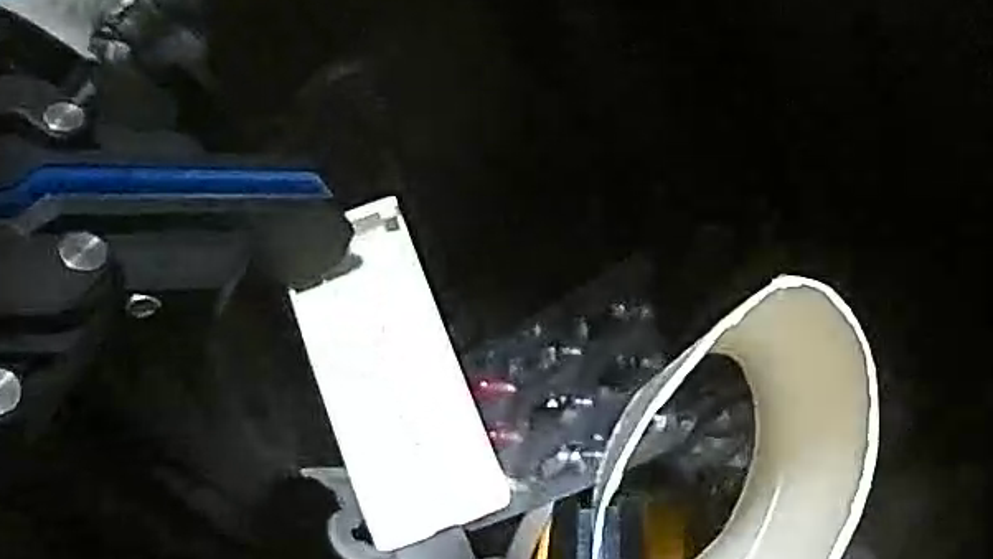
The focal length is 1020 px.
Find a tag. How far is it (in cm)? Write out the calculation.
Location: (391, 401)
Opposite edges: (343, 267), (448, 530)
Size in the image = sqrt((448 - 343)**2 + (530 - 267)**2) = 283 px
Real size ~ 5.0 cm
Depth = focal length * real size / size in the image = 1020 * 5.0 / 283 = 18.0 cm
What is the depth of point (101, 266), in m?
0.13
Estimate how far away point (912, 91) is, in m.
0.20
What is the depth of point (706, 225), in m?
0.30
